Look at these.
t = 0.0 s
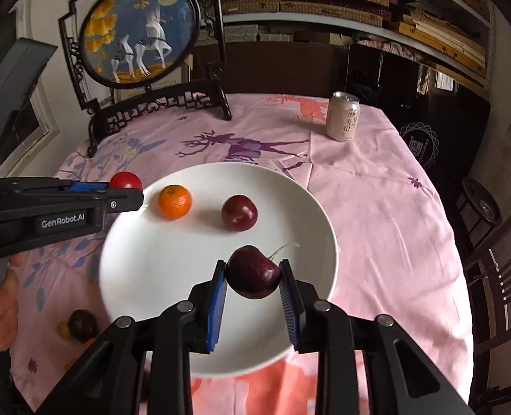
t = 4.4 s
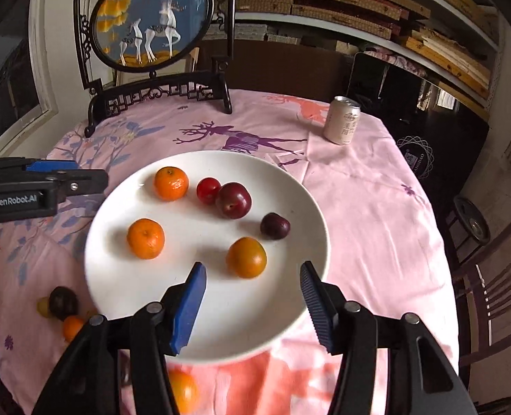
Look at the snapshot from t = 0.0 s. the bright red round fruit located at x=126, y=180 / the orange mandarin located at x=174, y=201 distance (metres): 0.090
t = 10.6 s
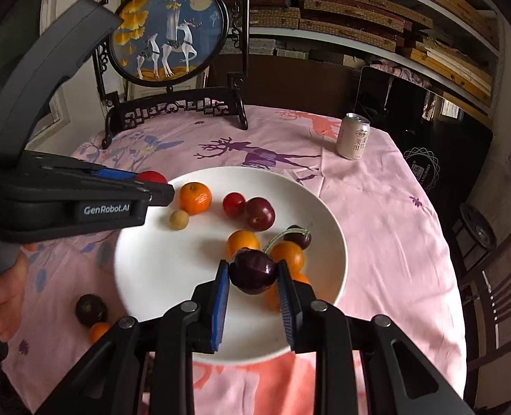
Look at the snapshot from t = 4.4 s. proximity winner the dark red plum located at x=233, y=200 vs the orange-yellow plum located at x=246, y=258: orange-yellow plum
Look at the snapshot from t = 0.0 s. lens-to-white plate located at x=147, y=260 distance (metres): 0.220
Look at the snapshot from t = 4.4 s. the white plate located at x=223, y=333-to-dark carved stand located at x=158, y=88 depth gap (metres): 0.280
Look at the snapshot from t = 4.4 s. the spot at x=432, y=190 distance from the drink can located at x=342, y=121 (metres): 1.124
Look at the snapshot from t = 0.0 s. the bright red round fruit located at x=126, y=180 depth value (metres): 0.153
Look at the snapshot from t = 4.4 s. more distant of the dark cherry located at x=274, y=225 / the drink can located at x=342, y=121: drink can
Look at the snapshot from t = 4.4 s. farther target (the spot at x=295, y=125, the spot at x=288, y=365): spot at x=295, y=125
